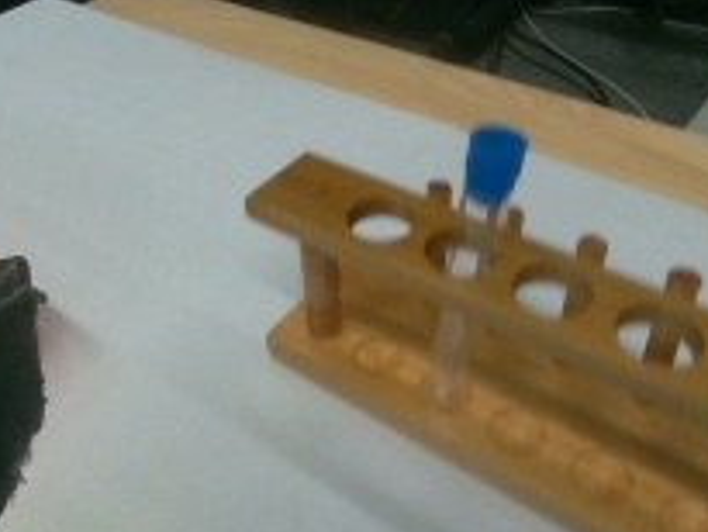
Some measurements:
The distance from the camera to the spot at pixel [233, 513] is 264 mm.
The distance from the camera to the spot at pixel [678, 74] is 1708 mm.
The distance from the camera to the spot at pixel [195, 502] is 267 mm.
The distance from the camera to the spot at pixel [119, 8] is 634 mm.
